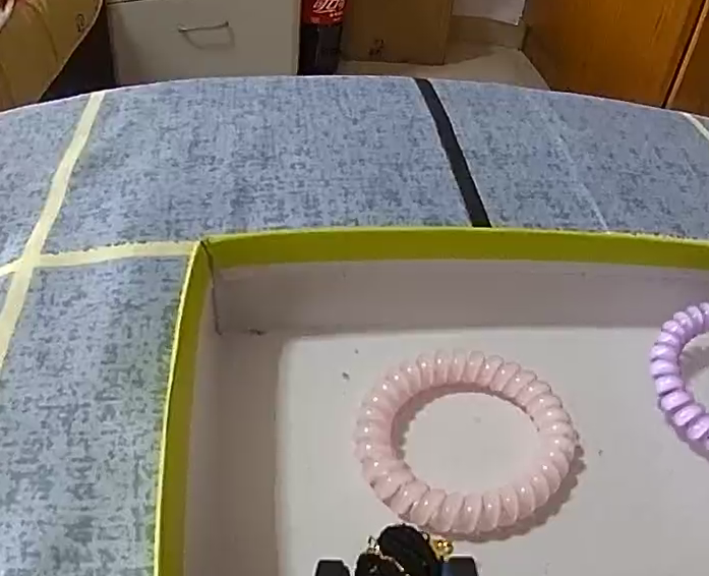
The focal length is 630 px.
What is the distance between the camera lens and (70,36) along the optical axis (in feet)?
3.144

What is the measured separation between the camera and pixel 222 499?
0.133 metres

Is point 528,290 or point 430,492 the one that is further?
point 528,290

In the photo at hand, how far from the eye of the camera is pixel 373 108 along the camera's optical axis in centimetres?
27.0

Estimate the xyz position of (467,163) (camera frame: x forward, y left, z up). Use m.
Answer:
(0.244, -0.044, 0.051)

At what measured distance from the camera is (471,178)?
23.6 cm

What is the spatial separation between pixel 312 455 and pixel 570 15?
4.714ft

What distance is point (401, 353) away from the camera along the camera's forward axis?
17.0 cm

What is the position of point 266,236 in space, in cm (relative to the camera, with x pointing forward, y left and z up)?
(15.6, 2.2, 1.3)

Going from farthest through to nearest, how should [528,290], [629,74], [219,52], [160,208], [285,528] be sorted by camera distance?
[219,52] > [629,74] > [160,208] > [528,290] > [285,528]

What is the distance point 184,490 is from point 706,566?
0.125m

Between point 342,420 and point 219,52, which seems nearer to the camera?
point 342,420

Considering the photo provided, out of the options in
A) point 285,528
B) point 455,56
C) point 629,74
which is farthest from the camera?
point 455,56

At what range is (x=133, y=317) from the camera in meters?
0.175

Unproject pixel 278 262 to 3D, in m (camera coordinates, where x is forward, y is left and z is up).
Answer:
(0.160, 0.019, 0.007)

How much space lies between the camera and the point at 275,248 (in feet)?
0.517

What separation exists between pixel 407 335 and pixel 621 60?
3.725ft

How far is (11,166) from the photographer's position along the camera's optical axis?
23.4cm

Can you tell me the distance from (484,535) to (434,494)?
15 millimetres

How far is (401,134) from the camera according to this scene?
0.255 meters

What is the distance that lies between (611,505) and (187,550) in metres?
0.101

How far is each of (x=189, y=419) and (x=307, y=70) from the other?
1384 mm

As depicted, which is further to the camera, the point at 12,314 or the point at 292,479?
the point at 12,314
